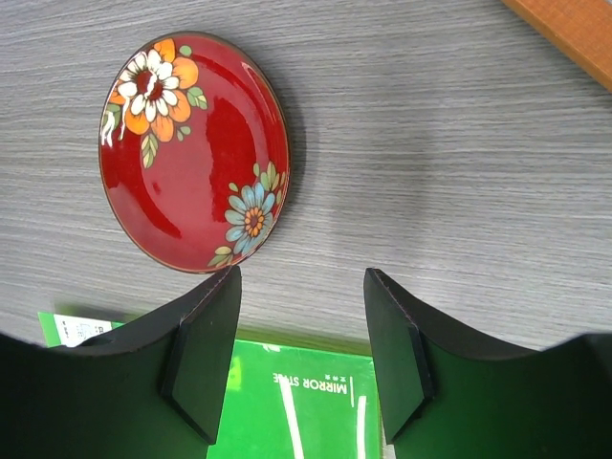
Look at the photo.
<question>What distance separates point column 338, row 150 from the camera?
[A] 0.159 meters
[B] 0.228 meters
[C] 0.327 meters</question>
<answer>B</answer>
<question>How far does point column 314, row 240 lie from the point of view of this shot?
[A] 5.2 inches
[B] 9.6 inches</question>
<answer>B</answer>
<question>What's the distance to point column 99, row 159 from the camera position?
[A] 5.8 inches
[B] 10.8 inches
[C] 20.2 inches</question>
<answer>B</answer>
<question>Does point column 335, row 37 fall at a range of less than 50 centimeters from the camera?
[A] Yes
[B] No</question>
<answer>A</answer>
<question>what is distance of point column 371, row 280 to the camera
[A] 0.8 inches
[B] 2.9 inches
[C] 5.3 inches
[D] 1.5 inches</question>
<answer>C</answer>
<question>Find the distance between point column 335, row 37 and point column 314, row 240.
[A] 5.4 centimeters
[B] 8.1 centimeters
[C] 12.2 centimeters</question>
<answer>C</answer>
